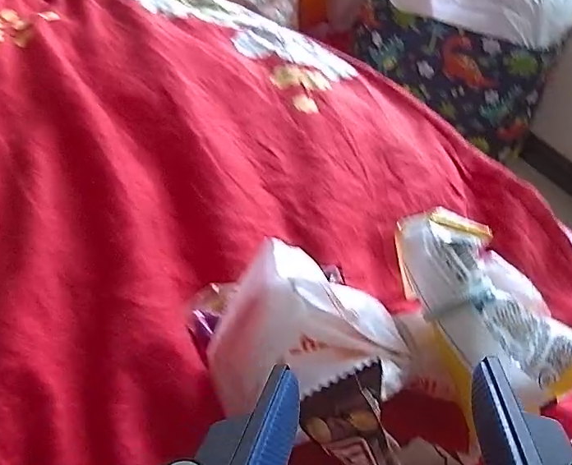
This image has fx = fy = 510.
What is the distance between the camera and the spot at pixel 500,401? About 9.2 centimeters.
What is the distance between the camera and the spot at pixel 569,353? About 18.4 centimeters.
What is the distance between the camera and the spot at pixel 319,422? About 14.9 centimeters.
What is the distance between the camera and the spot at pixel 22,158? About 25.8 centimeters.
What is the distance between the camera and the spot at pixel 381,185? About 31.8 centimeters.
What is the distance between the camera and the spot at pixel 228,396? About 16.3 centimeters.
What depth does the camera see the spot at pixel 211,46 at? About 40.3 centimeters.
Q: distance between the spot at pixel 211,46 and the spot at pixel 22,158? About 20.2 centimeters.
